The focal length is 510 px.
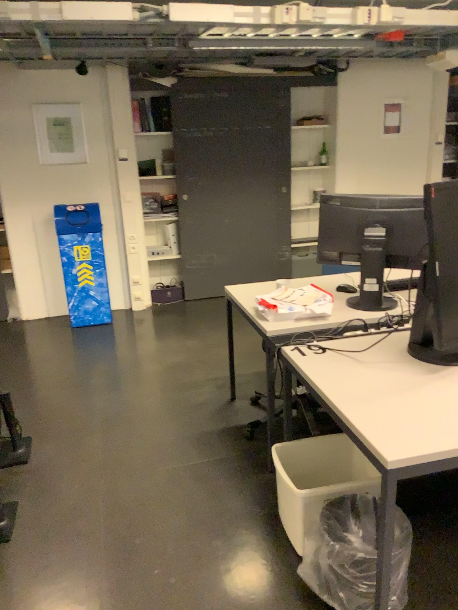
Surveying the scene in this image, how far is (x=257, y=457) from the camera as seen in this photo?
100 inches

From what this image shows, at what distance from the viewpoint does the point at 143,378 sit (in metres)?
3.47

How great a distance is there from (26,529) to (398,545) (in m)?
1.50

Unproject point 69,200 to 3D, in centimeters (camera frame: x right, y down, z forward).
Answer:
(-146, -91, 466)

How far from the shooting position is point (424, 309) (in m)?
1.78

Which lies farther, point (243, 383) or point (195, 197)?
point (195, 197)

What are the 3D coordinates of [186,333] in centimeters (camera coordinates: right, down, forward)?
(-36, 30, 431)

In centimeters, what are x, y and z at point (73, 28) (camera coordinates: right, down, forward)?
(-84, -148, 277)

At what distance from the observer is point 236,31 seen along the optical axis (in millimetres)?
2926

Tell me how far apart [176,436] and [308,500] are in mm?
1138

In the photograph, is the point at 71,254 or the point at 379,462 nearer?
the point at 379,462

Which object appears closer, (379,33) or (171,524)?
(171,524)

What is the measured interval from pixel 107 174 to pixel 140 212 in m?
0.46

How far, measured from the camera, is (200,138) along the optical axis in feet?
15.8

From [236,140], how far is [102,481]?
3529 millimetres

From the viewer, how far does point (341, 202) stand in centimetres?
246

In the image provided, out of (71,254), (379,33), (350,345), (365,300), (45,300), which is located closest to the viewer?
(350,345)

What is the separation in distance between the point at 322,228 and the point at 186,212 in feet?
8.54

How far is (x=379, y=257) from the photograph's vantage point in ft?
7.77

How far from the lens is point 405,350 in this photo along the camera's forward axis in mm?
1921

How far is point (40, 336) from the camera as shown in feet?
14.3

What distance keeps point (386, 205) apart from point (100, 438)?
1.93 metres

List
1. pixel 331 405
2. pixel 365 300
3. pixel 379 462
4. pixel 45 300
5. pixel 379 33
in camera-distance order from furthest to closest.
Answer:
pixel 45 300
pixel 379 33
pixel 365 300
pixel 331 405
pixel 379 462
